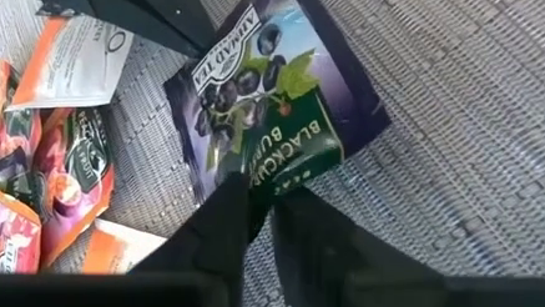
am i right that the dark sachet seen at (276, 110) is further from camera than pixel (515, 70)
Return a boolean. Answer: true
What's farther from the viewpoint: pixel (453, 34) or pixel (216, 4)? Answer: pixel (216, 4)
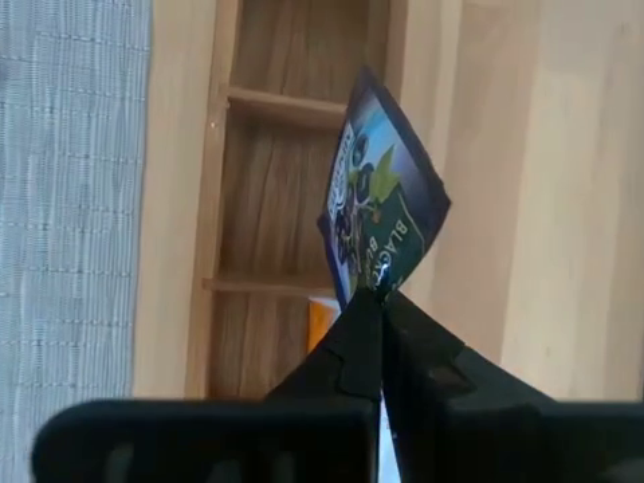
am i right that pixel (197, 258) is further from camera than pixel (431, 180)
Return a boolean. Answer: true
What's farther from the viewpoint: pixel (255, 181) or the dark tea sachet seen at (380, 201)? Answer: pixel (255, 181)
